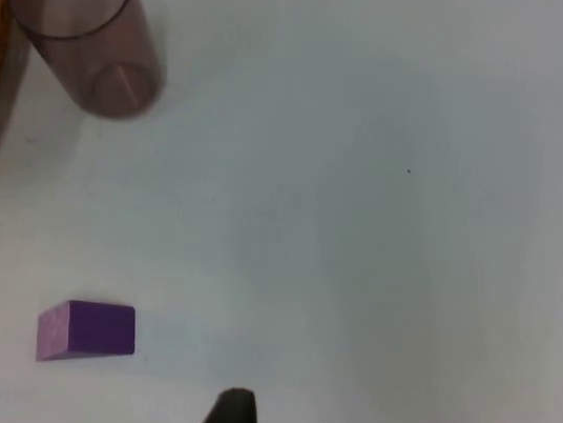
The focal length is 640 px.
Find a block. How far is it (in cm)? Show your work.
Pixel: (76, 329)
Opposite edges: (38, 330), (134, 330)
Span in the image = 134 - 38 = 96 px
Actual span ≈ 5.7 cm
Distance = focal length · actual span / span in the image = 640 · 5.7 / 96 = 38.0 cm
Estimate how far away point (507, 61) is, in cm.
44.3
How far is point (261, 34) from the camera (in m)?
0.456
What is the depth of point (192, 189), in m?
0.421
